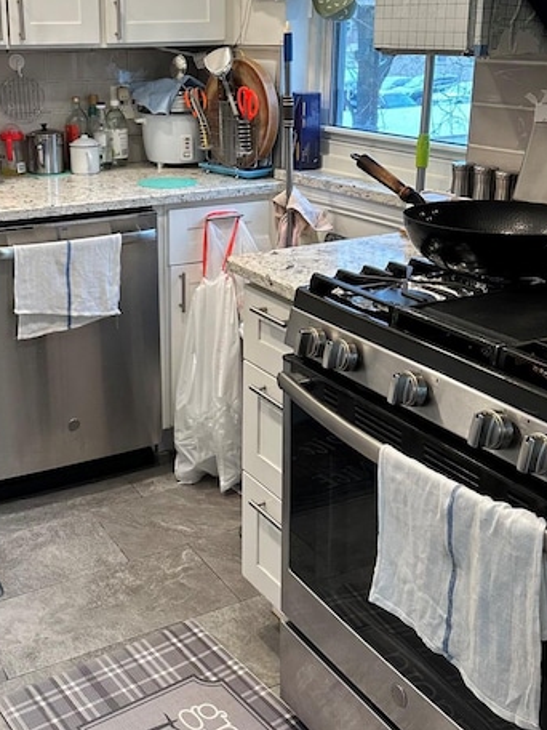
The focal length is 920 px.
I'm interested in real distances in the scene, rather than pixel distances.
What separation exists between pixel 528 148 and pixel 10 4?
169cm

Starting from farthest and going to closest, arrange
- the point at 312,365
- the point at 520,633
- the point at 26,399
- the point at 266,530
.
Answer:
the point at 26,399 > the point at 266,530 > the point at 312,365 > the point at 520,633

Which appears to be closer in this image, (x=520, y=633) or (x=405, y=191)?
(x=520, y=633)

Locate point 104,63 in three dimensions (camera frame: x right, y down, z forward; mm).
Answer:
(-618, -1108, 3232)

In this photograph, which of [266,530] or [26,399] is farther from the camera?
[26,399]

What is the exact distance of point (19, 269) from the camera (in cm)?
259

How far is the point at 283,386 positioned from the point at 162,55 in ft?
6.57

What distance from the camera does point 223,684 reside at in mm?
2179

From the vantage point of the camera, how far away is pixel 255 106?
9.92 ft

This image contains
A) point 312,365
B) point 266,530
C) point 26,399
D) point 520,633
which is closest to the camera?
point 520,633

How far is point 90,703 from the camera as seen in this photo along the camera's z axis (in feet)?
6.89

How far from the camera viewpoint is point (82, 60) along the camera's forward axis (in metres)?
3.18

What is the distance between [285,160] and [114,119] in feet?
2.20

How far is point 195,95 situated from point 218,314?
2.97 feet

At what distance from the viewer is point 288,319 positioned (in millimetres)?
1890

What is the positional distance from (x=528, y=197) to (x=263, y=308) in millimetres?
625

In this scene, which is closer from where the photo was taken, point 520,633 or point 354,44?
point 520,633

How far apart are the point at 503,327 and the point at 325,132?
167 centimetres

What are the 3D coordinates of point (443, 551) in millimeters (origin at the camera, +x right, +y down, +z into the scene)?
(250, 272, 1449)

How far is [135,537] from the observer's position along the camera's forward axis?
8.89 ft

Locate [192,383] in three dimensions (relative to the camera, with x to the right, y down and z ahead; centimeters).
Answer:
(-25, 5, 289)

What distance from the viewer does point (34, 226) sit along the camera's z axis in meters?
2.62

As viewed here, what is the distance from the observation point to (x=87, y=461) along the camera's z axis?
117 inches
